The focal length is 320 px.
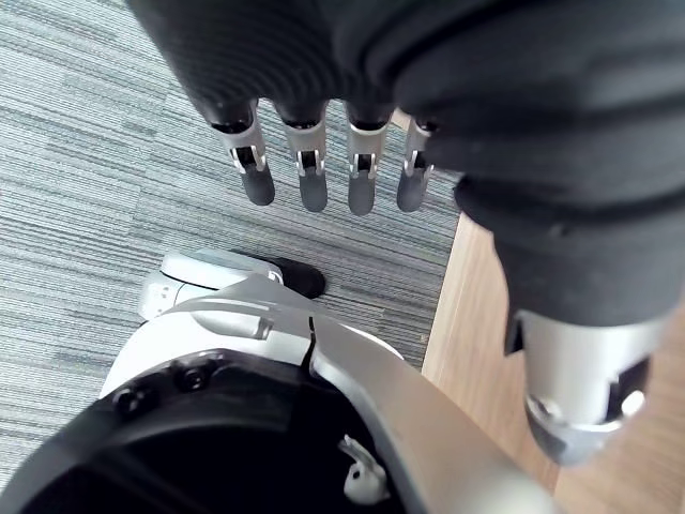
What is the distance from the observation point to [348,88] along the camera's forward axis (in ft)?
0.19

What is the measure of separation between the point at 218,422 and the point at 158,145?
58.9cm

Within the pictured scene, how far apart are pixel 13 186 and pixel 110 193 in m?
0.13

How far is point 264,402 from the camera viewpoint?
0.08 m

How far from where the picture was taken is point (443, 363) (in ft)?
2.09

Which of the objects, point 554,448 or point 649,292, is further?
point 554,448

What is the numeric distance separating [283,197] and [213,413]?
55.1 centimetres

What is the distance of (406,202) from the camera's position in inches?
7.19

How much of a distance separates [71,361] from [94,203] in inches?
9.84

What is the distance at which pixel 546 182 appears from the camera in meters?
0.05

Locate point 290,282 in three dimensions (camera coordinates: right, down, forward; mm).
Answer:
(-110, 28, 587)

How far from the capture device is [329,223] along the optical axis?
617mm

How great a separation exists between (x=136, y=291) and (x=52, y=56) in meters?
0.38

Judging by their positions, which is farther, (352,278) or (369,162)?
(352,278)

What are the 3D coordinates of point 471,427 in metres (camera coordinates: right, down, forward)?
(0.030, 0.040, 0.081)

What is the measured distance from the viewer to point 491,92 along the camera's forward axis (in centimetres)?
4.0

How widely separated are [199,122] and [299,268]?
0.968ft

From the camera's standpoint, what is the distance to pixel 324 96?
0.06m

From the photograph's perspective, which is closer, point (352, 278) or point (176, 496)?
point (176, 496)

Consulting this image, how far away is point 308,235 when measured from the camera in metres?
0.61

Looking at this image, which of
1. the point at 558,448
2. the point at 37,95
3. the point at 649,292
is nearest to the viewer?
the point at 649,292

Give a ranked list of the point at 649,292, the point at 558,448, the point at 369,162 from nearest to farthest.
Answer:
the point at 649,292 → the point at 558,448 → the point at 369,162

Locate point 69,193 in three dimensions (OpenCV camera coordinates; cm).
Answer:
(-43.5, -11.3, 50.0)
